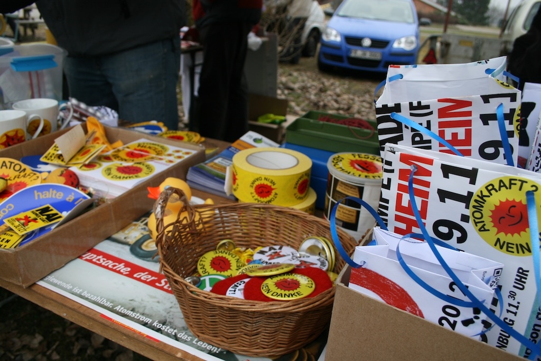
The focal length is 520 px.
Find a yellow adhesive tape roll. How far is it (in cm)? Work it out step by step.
Position in the image: (271, 176)
Edges: (232, 173), (309, 178)
Size in pixels = sqrt((309 - 232)^2 + (178 - 173)^2) = 77 px
Real size ≈ 12.5 cm
Distance = focal length * real size / size in pixels = 520 * 12.5 / 77 = 84.4 cm
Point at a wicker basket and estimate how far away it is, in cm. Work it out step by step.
Position in the image: (233, 311)
Edges: (159, 199), (313, 339)
Size in pixels = sqrt((313 - 159)^2 + (339 - 199)^2) = 208 px
Real size ≈ 26.1 cm
Distance = focal length * real size / size in pixels = 520 * 26.1 / 208 = 65.2 cm
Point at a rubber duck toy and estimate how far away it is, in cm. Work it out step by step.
Position in the image: (171, 203)
Edges: (149, 232), (185, 182)
Size in pixels = sqrt((185 - 149)^2 + (232 - 182)^2) = 62 px
Real size ≈ 9.6 cm
Distance = focal length * real size / size in pixels = 520 * 9.6 / 62 = 80.5 cm
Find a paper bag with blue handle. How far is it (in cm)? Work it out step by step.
Position in the image: (431, 272)
Edges: (354, 257), (490, 301)
Size in pixels = sqrt((490 - 354)^2 + (301 - 257)^2) = 143 px
Real size ≈ 15.0 cm
Distance = focal length * real size / size in pixels = 520 * 15.0 / 143 = 54.5 cm
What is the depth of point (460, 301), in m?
0.524
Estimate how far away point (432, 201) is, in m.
0.572
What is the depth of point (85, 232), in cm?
79.9
